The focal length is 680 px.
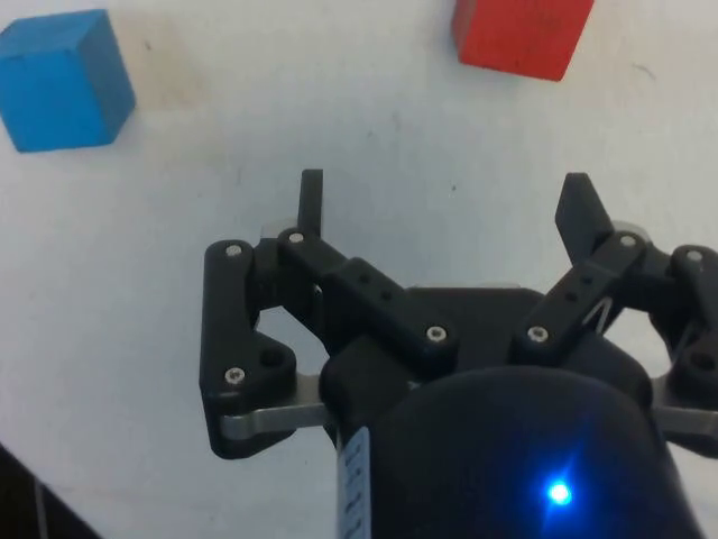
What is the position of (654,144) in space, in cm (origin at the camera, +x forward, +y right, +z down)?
(38.7, 16.5, -7.7)

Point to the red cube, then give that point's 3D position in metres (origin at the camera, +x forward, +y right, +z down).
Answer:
(521, 33), at (0.297, 0.069, -0.107)

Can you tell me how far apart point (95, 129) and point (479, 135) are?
0.663ft

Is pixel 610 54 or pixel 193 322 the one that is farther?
pixel 193 322

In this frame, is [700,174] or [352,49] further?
[700,174]

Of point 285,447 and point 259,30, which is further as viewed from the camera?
point 285,447

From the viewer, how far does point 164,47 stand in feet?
1.17

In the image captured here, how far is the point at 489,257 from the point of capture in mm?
441

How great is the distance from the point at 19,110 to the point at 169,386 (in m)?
0.26

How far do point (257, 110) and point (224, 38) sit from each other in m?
0.04

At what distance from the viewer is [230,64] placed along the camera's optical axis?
361mm

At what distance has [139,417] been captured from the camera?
1.817 feet

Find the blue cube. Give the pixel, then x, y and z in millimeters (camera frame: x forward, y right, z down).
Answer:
(62, 79), at (316, -137, -93)

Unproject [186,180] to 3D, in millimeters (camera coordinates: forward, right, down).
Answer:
(407, -104, -60)

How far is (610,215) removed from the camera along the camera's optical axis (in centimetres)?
41.9

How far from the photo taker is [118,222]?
42.9 cm

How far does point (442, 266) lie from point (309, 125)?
13.0 centimetres

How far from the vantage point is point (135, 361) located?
0.51 meters

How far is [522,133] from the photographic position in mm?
384
